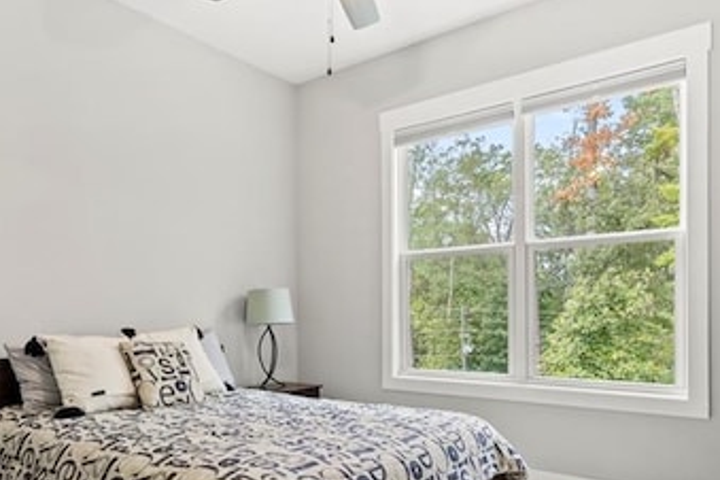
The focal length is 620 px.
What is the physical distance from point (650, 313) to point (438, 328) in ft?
4.09

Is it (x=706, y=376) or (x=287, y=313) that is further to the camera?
(x=287, y=313)

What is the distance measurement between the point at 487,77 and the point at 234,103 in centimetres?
167

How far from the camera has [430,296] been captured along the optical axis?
4096 millimetres

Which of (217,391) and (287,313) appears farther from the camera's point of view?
(287,313)

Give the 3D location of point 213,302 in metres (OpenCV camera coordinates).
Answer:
(-0.97, 0.41, 3.94)

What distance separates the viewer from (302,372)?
455 cm

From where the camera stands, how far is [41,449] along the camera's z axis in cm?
218

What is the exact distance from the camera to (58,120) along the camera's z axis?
313cm

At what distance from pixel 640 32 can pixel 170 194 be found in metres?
2.71

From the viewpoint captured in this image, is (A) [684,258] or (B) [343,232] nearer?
(A) [684,258]

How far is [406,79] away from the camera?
418 centimetres

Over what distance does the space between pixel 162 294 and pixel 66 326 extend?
646mm

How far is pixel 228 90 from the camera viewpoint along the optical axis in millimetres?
4203

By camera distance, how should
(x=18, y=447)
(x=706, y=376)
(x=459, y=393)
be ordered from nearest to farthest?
(x=18, y=447) → (x=706, y=376) → (x=459, y=393)

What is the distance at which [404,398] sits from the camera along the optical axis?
4.04 meters

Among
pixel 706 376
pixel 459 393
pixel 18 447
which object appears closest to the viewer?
pixel 18 447

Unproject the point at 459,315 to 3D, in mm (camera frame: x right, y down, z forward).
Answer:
(618, 487, 3954)

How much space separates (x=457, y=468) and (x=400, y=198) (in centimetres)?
227

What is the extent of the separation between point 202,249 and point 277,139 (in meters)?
1.12

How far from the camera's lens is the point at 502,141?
384 cm

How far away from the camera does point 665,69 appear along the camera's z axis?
3.28 metres

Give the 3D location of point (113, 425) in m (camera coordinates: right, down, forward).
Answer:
(-0.98, 0.74, 2.33)
